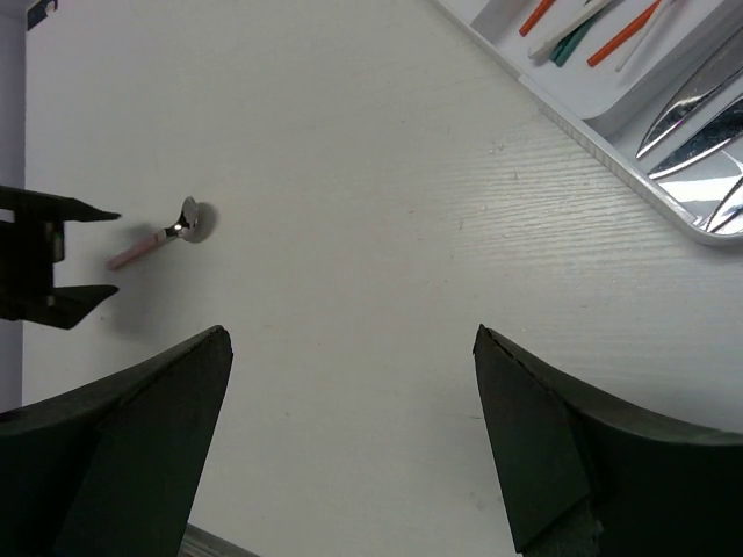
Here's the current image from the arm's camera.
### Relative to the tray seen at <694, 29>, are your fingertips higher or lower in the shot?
In the shot, the fingertips appear lower than the tray seen at <694, 29>.

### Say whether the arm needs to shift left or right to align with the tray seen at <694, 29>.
Hmm, right.

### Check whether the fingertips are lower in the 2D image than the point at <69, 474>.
No.

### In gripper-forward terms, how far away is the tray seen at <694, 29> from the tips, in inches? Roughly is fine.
Around 6 in to go.

